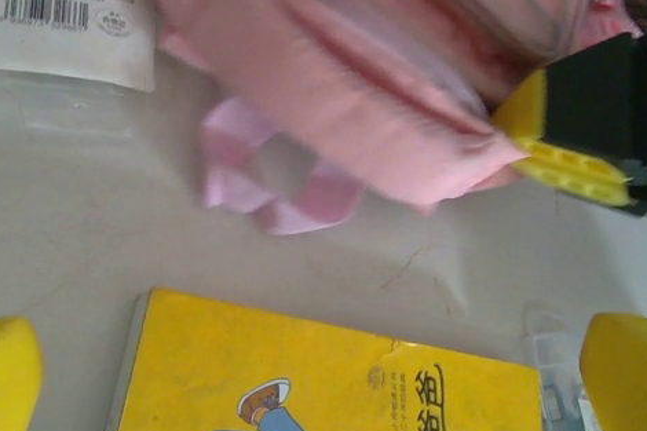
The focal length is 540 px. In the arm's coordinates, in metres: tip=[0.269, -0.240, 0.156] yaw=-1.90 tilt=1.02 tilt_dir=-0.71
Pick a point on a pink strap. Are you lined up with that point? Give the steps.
Pink strap: pixel (237, 128)
Where the gripper would land if lowered vertically: (136, 369)
Error right in the image: about 0.036 m
Error up in the image: about 0.104 m
Image right, in the arm's axes = (cos(yaw), sin(yaw)) = (cos(-1.90), sin(-1.90)) = (-0.323, -0.946)
Image up, in the arm's axes = (-sin(yaw), cos(yaw)) = (0.946, -0.323)
Move = error right * image right + error up * image up = 0.036 * (-0.323, -0.946) + 0.104 * (0.946, -0.323) = (0.087, -0.068) m
Target = tip + move = (0.269, -0.240) + (0.087, -0.068) = (0.356, -0.308) m
Distance to move = sqrt(0.087^2 + (-0.068)^2) = 0.110 m
Lined up (within 0.02 m)? 0.110 >= 0.02, so no
